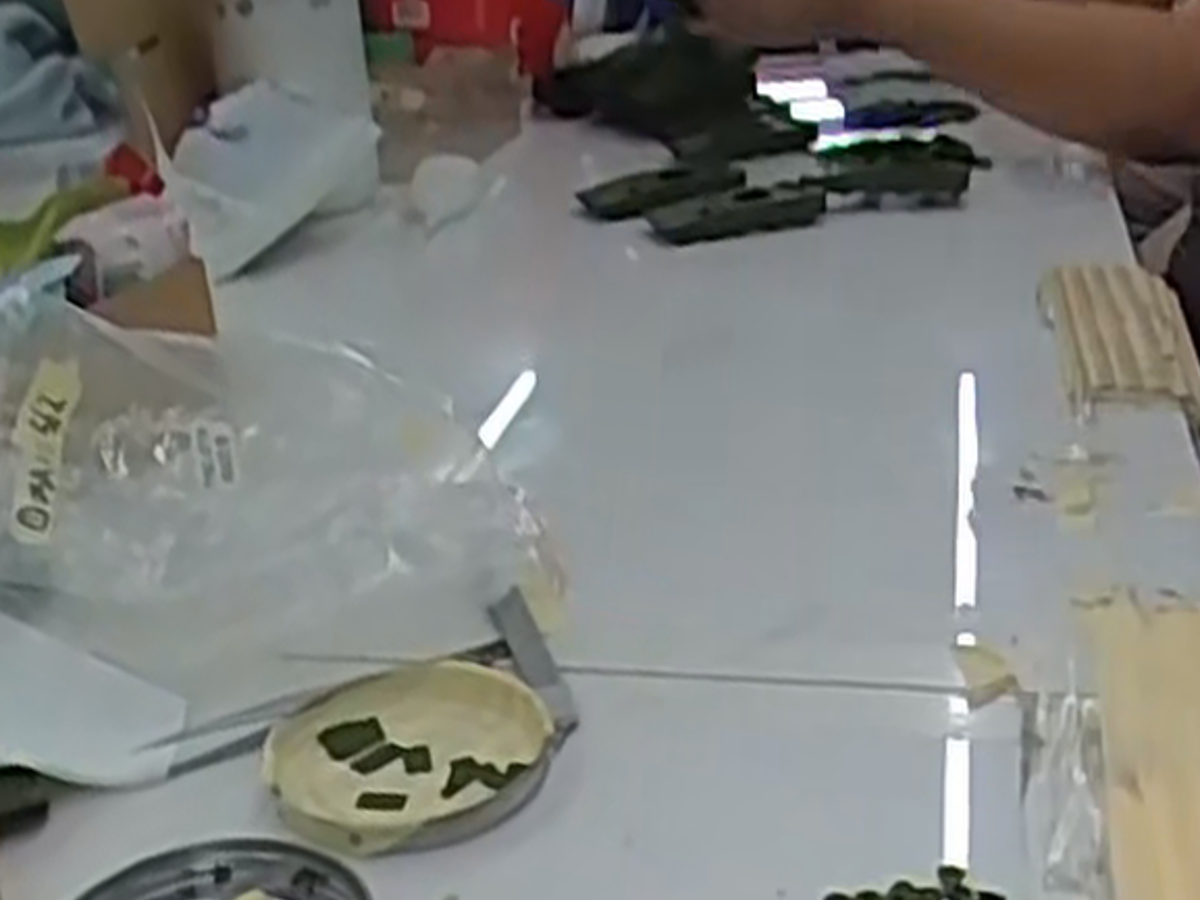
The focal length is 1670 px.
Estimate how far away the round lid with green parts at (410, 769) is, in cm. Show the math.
Endpoints: (274, 800), (551, 718)
True size ≈ 8.2 cm
Size in pixels = sqrt((551 - 274)^2 + (800 - 718)^2) = 289 px
Distance = focal length * true size / size in pixels = 1670 * 8.2 / 289 = 47.4 cm
